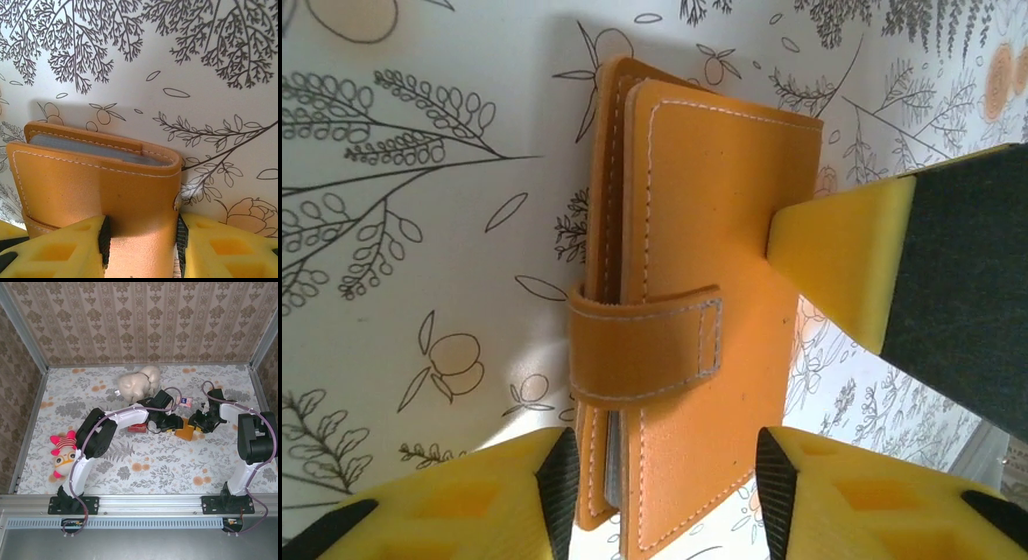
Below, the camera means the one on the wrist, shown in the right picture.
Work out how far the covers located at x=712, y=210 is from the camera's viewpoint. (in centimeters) Around 9.8 centimeters.
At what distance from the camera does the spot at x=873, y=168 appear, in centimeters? It's about 18.0 centimeters away.
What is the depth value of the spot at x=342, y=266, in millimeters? Roughly 74 millimeters.
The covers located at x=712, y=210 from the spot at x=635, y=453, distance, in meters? Roughly 0.054 meters in a straight line.
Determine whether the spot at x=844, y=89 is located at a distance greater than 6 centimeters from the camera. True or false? true
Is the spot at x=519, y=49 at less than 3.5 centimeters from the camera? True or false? false
